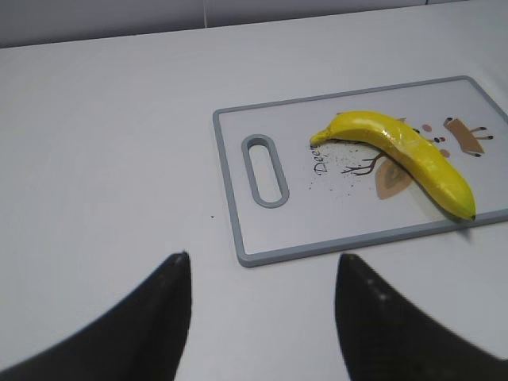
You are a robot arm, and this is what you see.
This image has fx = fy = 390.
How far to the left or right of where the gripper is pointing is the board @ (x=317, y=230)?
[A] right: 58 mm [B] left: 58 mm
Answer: A
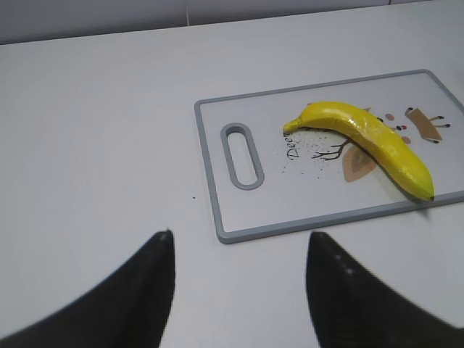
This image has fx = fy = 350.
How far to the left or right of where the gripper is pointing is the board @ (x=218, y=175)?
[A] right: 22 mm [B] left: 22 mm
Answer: B
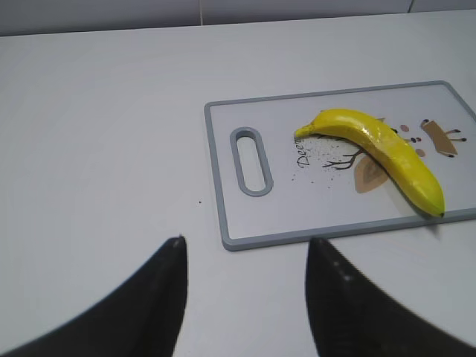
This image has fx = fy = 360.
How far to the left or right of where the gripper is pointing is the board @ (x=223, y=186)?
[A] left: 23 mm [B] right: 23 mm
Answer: A
